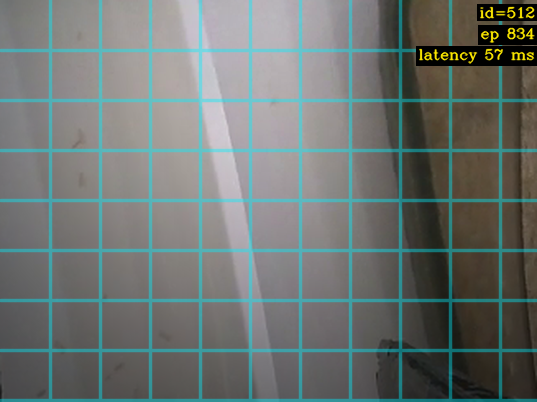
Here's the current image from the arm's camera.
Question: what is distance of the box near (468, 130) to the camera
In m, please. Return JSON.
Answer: {"value_m": 0.267}

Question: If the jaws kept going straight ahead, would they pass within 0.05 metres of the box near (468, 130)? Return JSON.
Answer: {"value": false}

